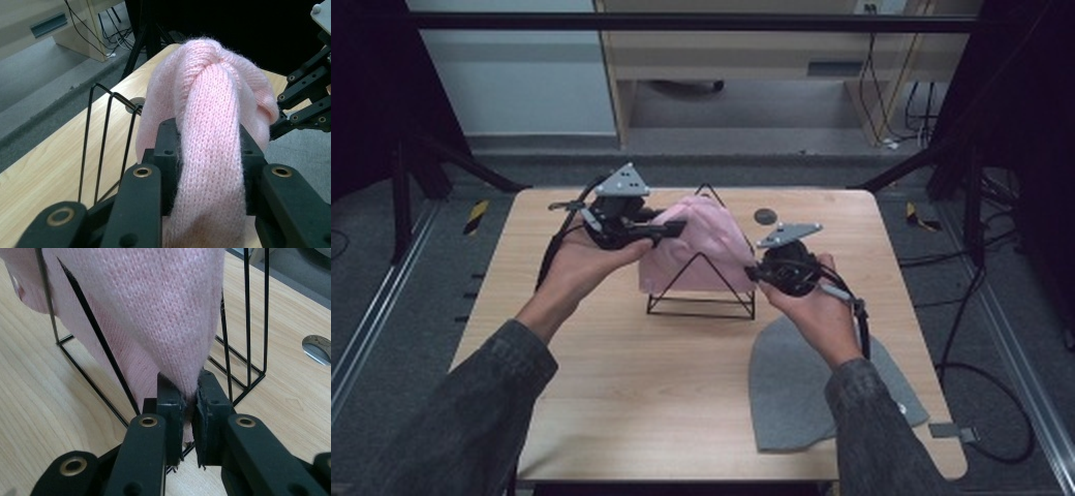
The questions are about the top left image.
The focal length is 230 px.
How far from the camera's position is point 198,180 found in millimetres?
76

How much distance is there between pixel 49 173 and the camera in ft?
1.194

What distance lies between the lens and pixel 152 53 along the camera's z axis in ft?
5.024

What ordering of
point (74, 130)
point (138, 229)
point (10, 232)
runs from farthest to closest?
point (74, 130)
point (10, 232)
point (138, 229)

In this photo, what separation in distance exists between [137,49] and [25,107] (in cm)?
74.6

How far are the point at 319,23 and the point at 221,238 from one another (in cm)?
17.0

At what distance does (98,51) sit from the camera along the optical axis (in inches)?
62.06

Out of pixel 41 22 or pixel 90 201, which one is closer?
pixel 90 201

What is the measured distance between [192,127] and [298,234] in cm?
4.7

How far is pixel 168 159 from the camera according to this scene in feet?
0.258

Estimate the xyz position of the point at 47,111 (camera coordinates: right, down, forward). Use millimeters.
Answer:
(-681, -75, 1322)

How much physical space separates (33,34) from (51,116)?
1.440 ft

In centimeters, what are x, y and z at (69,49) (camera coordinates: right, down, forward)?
(-74.2, -58.4, 177.5)

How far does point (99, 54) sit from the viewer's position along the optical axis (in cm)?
159.7

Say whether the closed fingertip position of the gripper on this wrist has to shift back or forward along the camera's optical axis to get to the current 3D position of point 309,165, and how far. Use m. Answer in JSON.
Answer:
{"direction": "forward", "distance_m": 0.222}

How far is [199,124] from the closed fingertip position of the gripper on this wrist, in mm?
31

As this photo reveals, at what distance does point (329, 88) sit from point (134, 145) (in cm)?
29.1

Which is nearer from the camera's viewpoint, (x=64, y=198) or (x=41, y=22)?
(x=64, y=198)

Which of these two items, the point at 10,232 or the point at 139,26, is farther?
the point at 139,26

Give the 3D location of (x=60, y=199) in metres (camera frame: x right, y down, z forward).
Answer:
(-0.153, 0.111, 0.334)

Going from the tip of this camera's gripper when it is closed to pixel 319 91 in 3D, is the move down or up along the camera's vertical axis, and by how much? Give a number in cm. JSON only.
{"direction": "up", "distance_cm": 4.0}

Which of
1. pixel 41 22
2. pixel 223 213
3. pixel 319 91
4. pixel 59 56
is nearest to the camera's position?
pixel 223 213

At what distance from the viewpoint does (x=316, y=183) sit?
1.032ft

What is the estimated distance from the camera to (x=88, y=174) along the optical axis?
0.358 m

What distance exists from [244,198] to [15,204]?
368 mm

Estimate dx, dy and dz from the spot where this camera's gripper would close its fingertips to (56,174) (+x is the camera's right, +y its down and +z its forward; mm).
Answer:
(-187, 74, 249)

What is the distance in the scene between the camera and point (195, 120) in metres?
0.084
